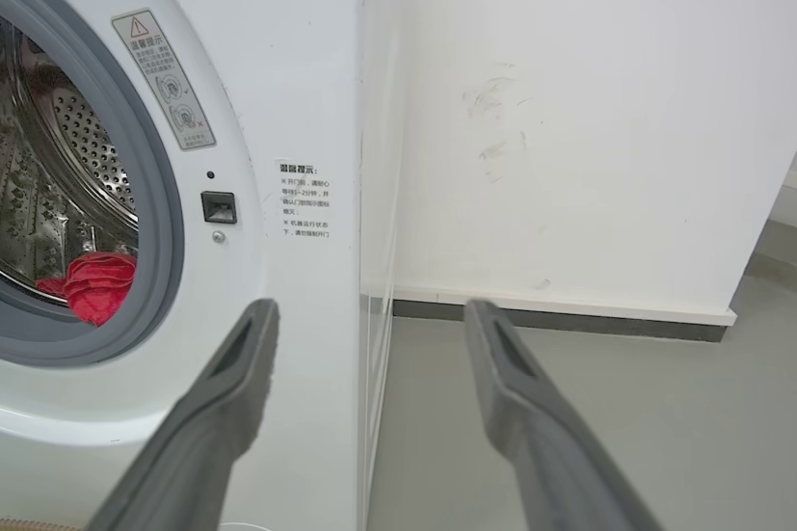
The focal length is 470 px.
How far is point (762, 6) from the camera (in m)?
0.66
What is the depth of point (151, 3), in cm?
26.3
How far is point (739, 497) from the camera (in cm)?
65.7
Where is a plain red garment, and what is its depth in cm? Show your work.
Pixel: (93, 287)
Opposite edges: (69, 306), (107, 253)
Apparent span = √((107 − 69)² + (306 − 253)²) = 65 px
Physical span ≈ 6.8 cm
Depth = focal length × physical span / apparent span = 470 × 6.8 / 65 = 49.2 cm
